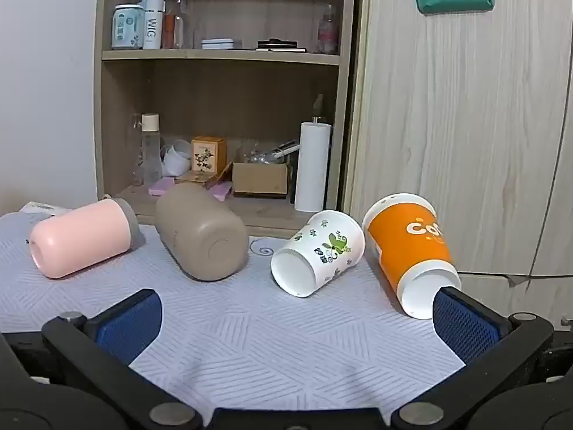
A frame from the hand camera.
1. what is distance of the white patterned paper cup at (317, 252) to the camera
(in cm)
Estimated at 38.6 cm.
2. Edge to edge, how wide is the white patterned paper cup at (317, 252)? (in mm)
My estimate is 58 mm.
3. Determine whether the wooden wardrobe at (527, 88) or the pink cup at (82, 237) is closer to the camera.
The pink cup is nearer.
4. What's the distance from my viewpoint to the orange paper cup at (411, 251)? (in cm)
Looks like 38.3 cm.
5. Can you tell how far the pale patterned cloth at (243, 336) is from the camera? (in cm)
That's 33.0 cm.
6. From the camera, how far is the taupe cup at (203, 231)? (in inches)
15.1 in from the camera.
